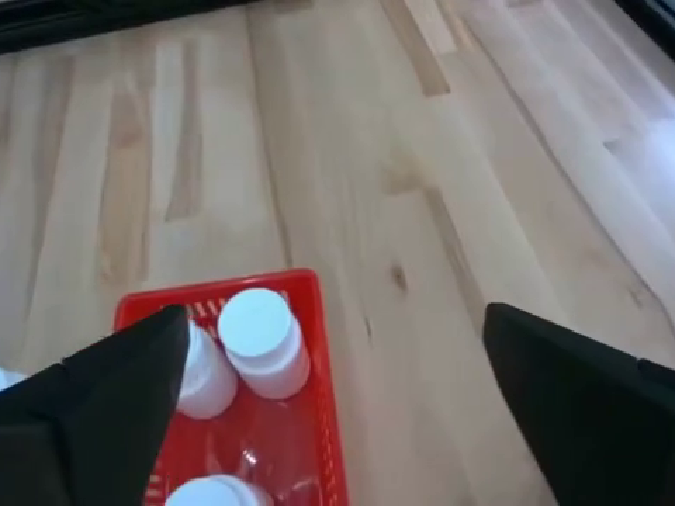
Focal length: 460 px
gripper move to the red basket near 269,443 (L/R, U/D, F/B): left: 1 inch, down: 5 inches and forward: 4 inches
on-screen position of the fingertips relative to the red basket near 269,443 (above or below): above
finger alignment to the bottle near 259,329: left: 1 inch and down: 2 inches
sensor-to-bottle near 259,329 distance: 9 inches
